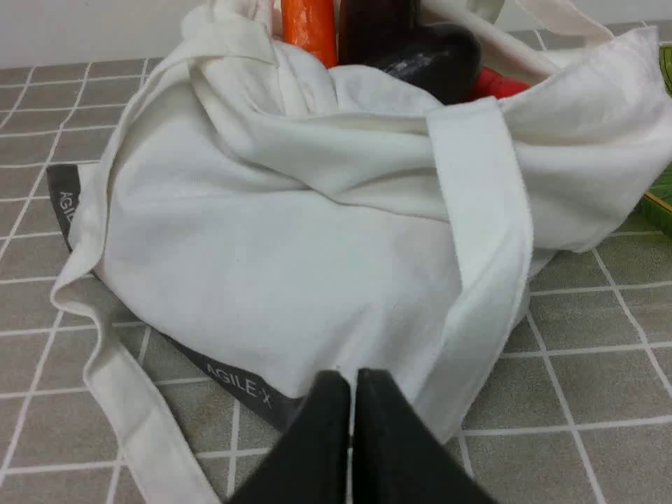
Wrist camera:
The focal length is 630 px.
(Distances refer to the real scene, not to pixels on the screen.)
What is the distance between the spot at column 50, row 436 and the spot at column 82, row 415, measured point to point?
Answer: Close to 1.5 cm.
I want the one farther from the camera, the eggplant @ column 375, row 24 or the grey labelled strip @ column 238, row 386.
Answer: I'd go with the eggplant.
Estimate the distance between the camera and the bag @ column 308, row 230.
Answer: 25.5 cm or so.
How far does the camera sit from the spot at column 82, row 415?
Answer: Roughly 27.4 cm from the viewpoint.
